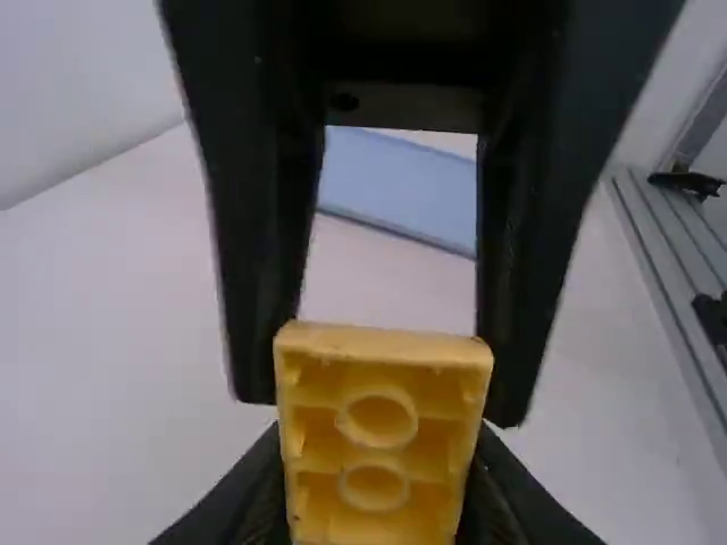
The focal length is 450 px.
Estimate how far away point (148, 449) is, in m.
0.27
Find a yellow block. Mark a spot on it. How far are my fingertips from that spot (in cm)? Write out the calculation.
Where the fingertips would meet: at (375, 437), depth ~ 9.5 cm
Yellow block: at (382, 392), depth ~ 6.6 cm
Ahead = object depth - fingertip depth = 6.6 - 9.5 = -2.9 cm
Right of the fingertips ~ 0.1 cm
Down from the fingertips ~ -1.7 cm
Straight-line distance = sqrt(ahead**2 + right**2 + down**2) = sqrt((-2.9)**2 + 0.1**2 + (-1.7)**2) = 3.4 cm
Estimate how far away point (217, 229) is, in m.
0.06
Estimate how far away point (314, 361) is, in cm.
6.5
